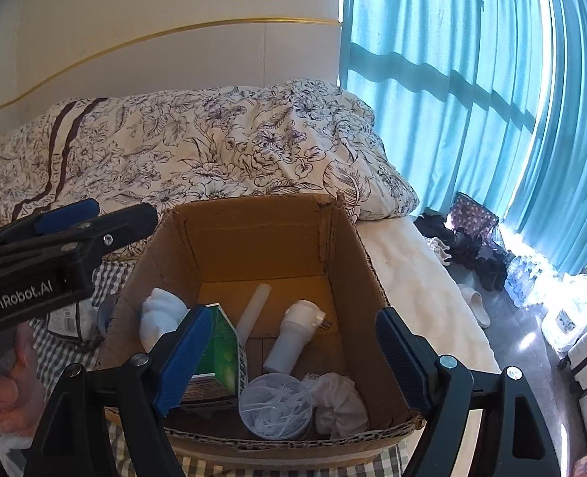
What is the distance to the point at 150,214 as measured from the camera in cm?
12.6

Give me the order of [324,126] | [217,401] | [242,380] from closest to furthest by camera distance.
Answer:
[217,401]
[242,380]
[324,126]

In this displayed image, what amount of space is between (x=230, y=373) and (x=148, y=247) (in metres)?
0.157

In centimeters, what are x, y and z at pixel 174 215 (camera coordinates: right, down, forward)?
(-15.4, -3.1, 30.7)

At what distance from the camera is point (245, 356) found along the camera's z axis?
298 mm

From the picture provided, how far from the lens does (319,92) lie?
2.086 ft

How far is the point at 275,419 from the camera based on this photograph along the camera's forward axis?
0.175 metres

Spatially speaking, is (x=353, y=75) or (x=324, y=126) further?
(x=353, y=75)

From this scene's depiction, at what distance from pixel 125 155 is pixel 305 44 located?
863mm

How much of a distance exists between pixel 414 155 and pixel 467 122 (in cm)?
41.0

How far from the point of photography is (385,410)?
0.540 ft

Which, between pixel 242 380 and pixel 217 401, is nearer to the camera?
pixel 217 401

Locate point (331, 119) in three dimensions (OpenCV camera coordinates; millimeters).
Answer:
(99, -311, 612)

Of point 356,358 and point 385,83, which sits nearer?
point 356,358

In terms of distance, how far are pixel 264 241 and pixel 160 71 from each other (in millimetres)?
1112

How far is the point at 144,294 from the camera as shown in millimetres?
227

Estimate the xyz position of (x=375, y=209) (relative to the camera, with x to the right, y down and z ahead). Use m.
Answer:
(0.156, -0.055, 0.469)

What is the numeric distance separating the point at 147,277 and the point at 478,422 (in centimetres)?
44.7

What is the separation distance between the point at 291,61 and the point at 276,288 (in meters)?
1.021

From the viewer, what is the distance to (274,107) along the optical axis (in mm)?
570

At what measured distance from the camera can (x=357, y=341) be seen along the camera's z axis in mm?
255

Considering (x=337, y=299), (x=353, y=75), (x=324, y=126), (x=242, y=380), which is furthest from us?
(x=353, y=75)

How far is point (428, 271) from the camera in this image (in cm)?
41.9
